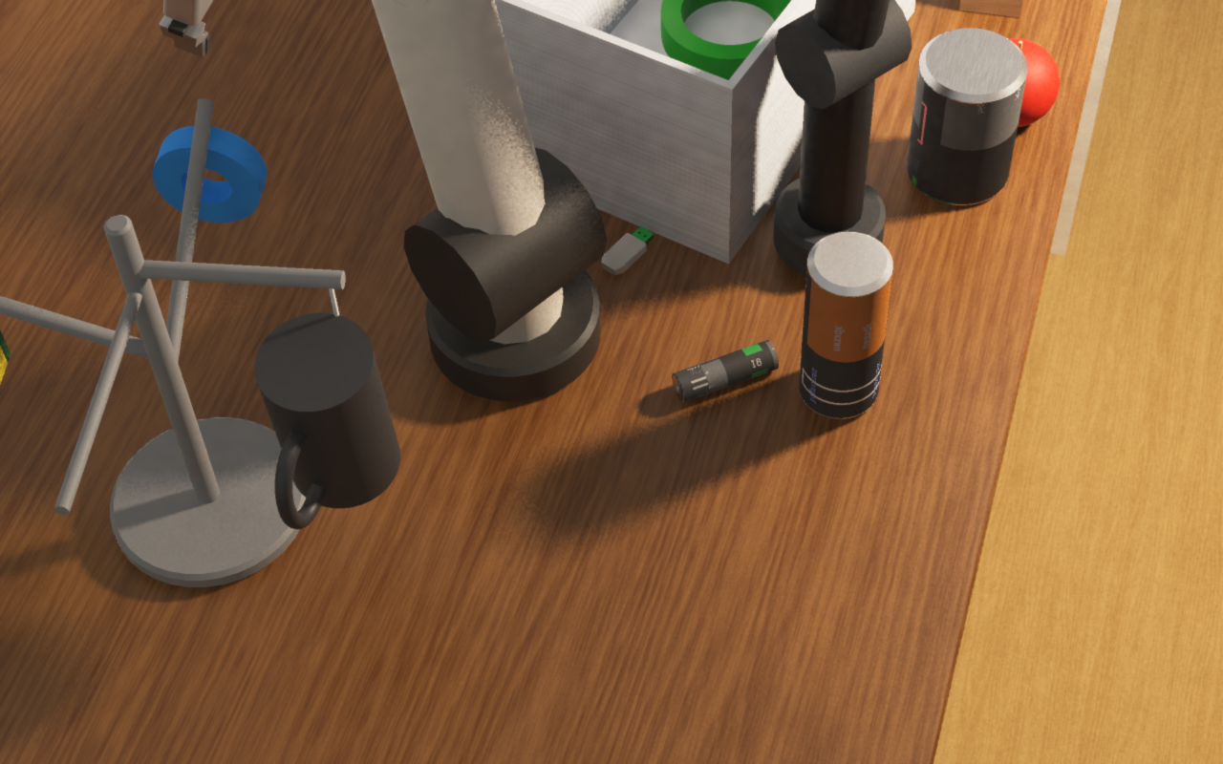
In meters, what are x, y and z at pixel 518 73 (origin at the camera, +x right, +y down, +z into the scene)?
(-0.065, -0.214, 1.400)

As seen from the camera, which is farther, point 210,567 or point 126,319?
point 210,567

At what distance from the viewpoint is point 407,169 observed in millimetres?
1495

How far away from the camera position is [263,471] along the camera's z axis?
4.311ft

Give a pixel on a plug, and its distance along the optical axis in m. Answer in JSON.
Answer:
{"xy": [626, 251], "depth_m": 1.427}

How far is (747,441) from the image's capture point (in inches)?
52.48

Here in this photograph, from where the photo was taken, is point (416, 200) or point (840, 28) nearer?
point (840, 28)

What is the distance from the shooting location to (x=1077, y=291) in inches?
90.23

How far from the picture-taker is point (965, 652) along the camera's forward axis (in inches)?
79.20

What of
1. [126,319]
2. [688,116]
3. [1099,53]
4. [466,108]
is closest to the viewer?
[126,319]

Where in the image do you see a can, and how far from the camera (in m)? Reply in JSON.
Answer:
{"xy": [965, 116], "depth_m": 1.380}

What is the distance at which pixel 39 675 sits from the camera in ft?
4.075

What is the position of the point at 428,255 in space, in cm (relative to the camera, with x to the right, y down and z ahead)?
(-11.7, -8.1, 129.5)

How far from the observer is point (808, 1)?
1.355 meters

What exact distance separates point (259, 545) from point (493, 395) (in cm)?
18.7

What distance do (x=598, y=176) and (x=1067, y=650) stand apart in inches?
33.27

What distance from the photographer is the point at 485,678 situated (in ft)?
4.038

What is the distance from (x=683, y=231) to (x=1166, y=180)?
3.754ft

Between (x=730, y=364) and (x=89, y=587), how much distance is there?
439mm
